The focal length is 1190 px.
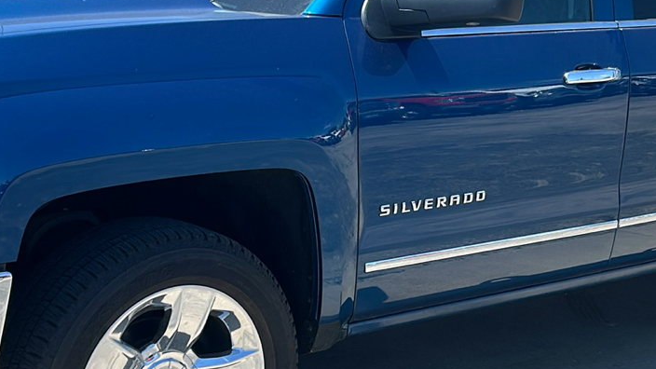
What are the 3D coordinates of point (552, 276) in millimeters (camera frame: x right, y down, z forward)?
(754, 309, 4003)

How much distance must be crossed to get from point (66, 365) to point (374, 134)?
1.07 m

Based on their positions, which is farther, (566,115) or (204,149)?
(566,115)

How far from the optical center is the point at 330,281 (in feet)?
11.0

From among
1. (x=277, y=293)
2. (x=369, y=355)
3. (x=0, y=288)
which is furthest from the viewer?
(x=369, y=355)

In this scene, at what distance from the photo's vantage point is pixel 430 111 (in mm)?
3445

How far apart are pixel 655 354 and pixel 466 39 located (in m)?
2.06

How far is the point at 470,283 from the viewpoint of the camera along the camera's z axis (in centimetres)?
373

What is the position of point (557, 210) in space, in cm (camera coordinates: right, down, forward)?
(74, 8, 384)

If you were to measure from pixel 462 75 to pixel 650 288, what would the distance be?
2.96m

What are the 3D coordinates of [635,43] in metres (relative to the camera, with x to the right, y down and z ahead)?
(1.04, -0.48, 4.04)

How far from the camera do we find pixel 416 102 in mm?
3415

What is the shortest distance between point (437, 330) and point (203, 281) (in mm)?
2335

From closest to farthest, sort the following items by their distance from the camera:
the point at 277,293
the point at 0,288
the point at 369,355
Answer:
1. the point at 0,288
2. the point at 277,293
3. the point at 369,355

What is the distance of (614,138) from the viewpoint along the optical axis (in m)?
3.95

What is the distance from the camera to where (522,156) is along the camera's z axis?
3.69 m

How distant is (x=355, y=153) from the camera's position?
10.8 feet

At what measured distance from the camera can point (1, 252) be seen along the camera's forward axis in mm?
2689

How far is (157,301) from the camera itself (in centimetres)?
300

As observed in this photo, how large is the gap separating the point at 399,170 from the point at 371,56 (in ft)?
1.10

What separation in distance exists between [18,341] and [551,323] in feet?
10.1

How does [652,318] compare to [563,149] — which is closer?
[563,149]

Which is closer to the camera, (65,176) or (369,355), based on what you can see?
(65,176)
